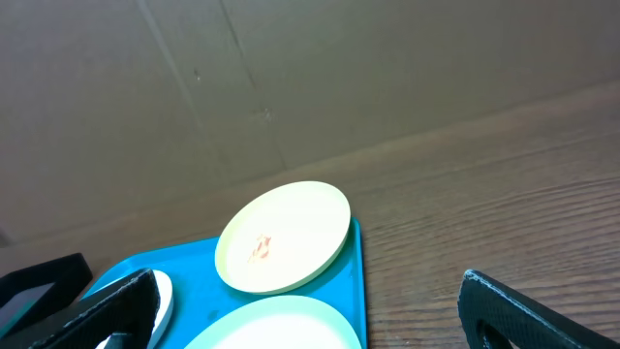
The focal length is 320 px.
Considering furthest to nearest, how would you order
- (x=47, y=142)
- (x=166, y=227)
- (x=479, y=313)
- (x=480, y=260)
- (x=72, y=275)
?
(x=47, y=142) > (x=166, y=227) > (x=72, y=275) > (x=480, y=260) > (x=479, y=313)

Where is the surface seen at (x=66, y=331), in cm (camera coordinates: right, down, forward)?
(-4.7, 3.1, 6.1)

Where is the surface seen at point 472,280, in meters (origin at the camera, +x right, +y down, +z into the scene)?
(0.047, 0.031, 0.089)

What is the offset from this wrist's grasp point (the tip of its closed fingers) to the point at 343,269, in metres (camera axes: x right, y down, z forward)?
(0.041, 0.072, 0.254)

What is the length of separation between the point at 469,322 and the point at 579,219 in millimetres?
309

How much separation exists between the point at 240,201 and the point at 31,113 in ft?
1.65

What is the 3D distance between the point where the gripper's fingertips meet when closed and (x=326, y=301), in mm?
244

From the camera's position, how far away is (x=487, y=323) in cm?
8.1

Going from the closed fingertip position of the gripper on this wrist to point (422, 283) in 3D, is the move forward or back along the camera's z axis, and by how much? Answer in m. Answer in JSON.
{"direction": "forward", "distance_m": 0.208}

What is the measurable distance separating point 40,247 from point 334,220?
0.78 m

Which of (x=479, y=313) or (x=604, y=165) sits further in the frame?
(x=604, y=165)

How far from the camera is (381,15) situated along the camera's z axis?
0.52 metres

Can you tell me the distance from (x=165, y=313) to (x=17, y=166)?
662 millimetres

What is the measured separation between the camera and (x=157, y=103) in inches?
24.77

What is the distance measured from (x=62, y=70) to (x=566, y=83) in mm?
939

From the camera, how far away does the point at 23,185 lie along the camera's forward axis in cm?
75.7

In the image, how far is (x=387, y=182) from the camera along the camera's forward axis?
48.3 centimetres

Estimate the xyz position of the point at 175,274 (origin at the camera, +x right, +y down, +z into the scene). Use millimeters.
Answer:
(-189, 147, 451)

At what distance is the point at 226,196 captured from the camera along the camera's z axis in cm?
64.6

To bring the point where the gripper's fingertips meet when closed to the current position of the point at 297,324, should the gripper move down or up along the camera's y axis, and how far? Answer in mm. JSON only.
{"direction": "down", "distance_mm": 108}

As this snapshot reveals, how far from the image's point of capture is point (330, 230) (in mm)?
397

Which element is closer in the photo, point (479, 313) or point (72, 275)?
point (479, 313)

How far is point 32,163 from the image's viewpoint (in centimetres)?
72.5

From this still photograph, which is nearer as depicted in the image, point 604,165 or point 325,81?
point 604,165

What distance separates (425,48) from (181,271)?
531 mm

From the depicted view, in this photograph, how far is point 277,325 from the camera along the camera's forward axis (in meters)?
0.30

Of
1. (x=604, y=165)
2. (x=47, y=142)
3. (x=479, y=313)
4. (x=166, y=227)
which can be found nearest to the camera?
(x=479, y=313)
